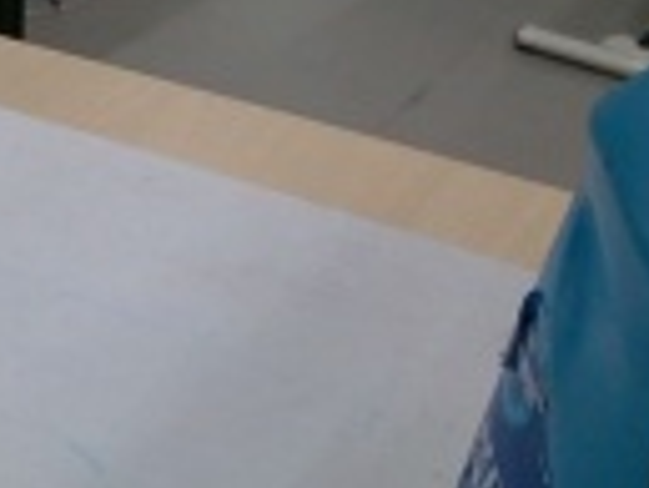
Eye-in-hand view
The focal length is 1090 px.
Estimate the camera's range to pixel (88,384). About 14.3 inches
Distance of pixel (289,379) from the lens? About 15.3 inches
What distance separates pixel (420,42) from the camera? About 98.1 inches
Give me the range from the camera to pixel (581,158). About 83.3 inches
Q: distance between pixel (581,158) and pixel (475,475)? About 75.5 inches
